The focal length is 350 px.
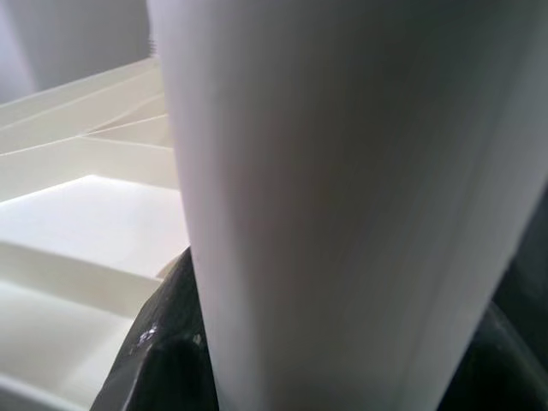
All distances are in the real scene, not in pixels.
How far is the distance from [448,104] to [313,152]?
0.71 inches

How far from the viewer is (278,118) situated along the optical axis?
0.05m

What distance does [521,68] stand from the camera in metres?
0.04

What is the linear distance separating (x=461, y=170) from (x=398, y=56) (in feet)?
0.06

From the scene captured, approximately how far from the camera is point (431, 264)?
0.05 metres

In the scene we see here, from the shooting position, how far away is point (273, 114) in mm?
47

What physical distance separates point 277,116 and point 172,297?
37mm

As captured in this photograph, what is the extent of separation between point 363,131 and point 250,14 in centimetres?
2.0

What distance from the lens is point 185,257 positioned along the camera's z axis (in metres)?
0.07

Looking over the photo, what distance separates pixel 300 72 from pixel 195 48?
0.02m

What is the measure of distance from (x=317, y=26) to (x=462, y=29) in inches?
0.68

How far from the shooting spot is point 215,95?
5.0 cm

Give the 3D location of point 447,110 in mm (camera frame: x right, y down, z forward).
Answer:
(22, -12, 44)

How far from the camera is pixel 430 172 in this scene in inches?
1.85

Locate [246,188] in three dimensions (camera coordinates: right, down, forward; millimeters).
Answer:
(-4, -2, 52)

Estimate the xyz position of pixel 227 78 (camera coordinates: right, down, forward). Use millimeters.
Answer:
(-6, -17, 48)

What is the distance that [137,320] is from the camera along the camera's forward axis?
0.06 metres

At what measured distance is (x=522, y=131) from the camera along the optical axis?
5.2 centimetres
